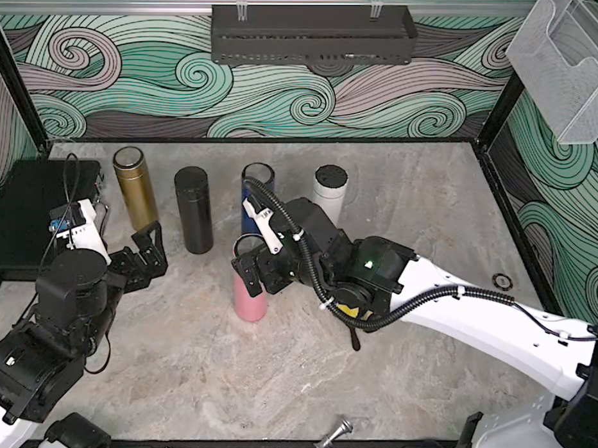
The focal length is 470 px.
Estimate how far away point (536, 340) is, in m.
0.440
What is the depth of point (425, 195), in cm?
112.5
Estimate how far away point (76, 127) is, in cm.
125.7
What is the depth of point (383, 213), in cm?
109.1
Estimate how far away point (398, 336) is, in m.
0.900
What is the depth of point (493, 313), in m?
0.462
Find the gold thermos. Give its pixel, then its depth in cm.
(131, 166), 89.4 cm
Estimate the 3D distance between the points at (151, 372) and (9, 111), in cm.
70.6
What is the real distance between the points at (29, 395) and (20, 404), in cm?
1.1
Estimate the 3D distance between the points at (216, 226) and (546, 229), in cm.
73.8
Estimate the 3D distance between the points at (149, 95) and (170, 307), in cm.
54.0
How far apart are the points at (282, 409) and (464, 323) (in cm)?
45.2
